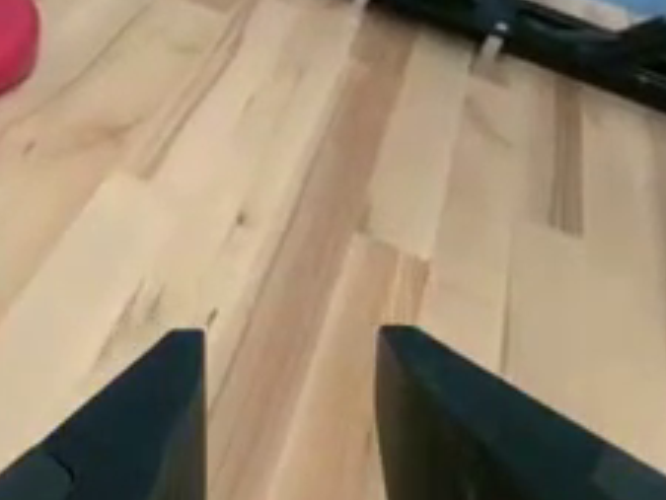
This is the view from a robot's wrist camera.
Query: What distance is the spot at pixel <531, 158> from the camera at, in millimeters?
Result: From where the picture was taken, the spot at pixel <531, 158> is about 657 millimeters away.
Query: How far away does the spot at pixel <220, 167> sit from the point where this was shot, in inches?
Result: The distance between the lens and the spot at pixel <220, 167> is 21.1 inches.
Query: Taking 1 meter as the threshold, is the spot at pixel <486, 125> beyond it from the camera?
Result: no
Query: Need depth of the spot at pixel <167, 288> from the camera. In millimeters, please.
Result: In this image, the depth of the spot at pixel <167, 288> is roughly 450 millimeters.
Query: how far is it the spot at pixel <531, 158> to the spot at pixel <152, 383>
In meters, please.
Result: distance from the spot at pixel <531, 158> to the spot at pixel <152, 383> is roughly 0.591 meters
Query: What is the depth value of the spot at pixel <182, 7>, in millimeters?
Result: From the viewpoint of this photo, the spot at pixel <182, 7> is 664 millimeters away.
